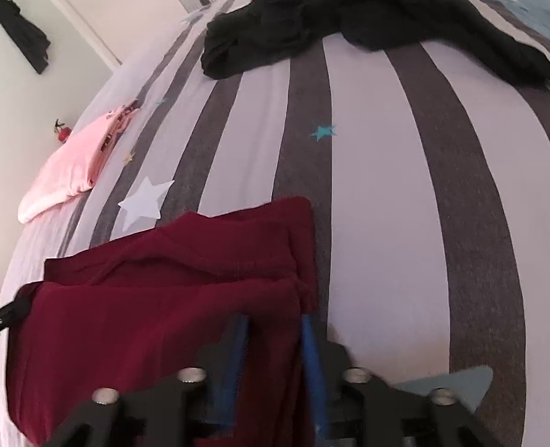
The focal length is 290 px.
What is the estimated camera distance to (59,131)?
1.45 meters

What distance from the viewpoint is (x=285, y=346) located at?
0.399 feet

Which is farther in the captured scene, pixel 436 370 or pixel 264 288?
pixel 264 288

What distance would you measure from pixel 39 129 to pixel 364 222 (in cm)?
210.9

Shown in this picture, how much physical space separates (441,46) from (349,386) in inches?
11.87

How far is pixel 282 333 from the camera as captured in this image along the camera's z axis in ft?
0.41

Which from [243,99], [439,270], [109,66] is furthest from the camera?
[109,66]

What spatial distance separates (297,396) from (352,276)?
6.5 cm

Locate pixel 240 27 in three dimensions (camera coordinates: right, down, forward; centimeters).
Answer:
(-5.0, -29.8, 35.7)

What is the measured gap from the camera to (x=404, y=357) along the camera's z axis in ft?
0.35

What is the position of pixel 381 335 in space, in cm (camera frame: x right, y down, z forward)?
(4.9, 5.0, 11.7)

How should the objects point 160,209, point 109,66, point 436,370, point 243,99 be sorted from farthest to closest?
point 109,66
point 243,99
point 160,209
point 436,370

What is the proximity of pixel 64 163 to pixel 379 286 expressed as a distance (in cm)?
48.5

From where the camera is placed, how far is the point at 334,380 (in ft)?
0.24

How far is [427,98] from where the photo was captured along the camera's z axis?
0.18 metres

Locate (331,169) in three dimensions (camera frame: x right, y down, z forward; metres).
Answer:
(0.036, -0.035, 0.179)

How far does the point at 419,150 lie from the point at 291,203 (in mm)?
89

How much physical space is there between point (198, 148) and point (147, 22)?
2.18 metres

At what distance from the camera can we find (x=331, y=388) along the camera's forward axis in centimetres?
7.0

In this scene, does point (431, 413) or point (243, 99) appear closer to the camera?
point (431, 413)

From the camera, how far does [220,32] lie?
0.38 meters

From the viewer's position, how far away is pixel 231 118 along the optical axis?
10.27 inches
